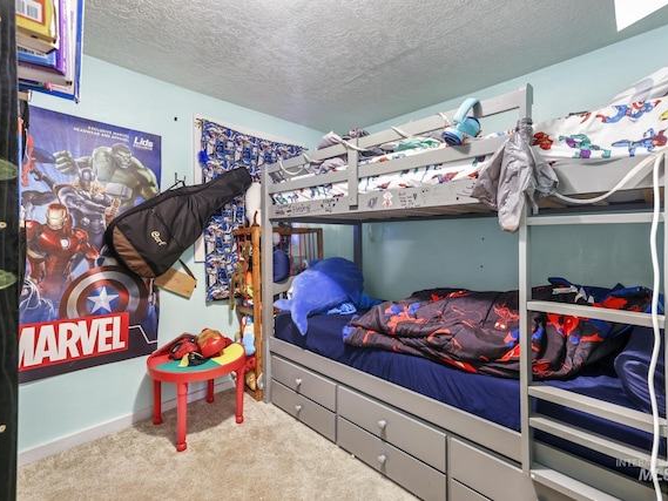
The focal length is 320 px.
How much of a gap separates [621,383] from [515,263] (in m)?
1.18

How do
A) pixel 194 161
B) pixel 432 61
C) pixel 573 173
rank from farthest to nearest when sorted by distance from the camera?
pixel 194 161 → pixel 432 61 → pixel 573 173

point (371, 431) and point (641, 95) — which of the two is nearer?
point (641, 95)

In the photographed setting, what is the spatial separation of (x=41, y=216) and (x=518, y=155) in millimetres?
2570

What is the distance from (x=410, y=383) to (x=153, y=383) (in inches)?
74.1

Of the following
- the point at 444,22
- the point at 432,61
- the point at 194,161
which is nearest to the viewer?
the point at 444,22

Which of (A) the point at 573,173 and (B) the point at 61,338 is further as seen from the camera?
(B) the point at 61,338

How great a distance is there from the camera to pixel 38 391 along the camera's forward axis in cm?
192

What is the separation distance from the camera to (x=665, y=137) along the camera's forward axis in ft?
3.64

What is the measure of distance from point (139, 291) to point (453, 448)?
2.21 meters

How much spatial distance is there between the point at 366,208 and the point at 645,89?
3.99 feet

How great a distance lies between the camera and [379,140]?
5.90ft

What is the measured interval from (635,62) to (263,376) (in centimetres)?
323

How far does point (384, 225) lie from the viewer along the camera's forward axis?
10.4 feet

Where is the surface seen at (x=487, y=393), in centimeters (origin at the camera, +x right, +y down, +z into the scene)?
(68, 63, 144)

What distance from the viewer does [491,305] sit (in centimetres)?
179

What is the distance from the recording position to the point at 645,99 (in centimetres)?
123

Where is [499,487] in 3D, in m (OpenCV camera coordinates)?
(0.70, 1.01, 1.39)

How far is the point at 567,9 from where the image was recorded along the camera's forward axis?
1725 mm

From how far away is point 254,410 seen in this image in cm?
247

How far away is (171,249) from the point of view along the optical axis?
7.49 feet

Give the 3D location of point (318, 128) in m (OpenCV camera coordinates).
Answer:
(-0.17, -1.32, 3.48)

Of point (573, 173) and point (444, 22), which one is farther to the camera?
point (444, 22)
